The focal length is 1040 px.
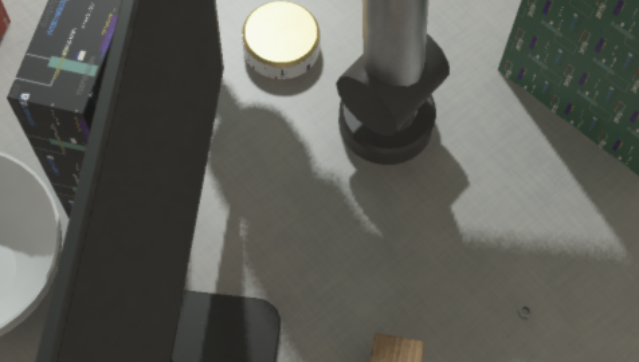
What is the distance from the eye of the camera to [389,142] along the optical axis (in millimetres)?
1071

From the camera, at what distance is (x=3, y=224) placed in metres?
1.054

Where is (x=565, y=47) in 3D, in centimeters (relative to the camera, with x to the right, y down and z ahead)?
(24.8, -13.4, 102.9)

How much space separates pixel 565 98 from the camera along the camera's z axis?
43.05 inches

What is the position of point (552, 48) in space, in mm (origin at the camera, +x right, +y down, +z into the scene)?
(238, -135, 1047)

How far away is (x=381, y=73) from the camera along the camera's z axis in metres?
0.974

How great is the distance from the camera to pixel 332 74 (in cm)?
114.4

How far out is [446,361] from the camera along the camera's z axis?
1.012 metres

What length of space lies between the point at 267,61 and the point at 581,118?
343mm

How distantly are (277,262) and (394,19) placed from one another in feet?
0.958

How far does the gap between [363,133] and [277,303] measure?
0.646 feet

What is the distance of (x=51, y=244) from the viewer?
1016mm

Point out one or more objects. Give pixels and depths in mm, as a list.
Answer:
- can (281, 39): 1120 mm
- box (619, 32): 953 mm

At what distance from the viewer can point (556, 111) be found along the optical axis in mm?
1125
